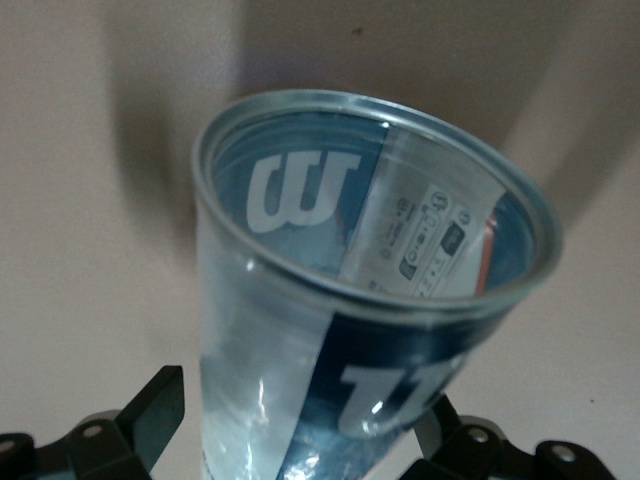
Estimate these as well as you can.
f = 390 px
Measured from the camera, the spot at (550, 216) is five inches away.
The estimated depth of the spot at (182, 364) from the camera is eight inches.
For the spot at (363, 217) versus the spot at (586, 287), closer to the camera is the spot at (363, 217).
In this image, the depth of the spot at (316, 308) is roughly four inches.
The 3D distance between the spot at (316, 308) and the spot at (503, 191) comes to three inches.
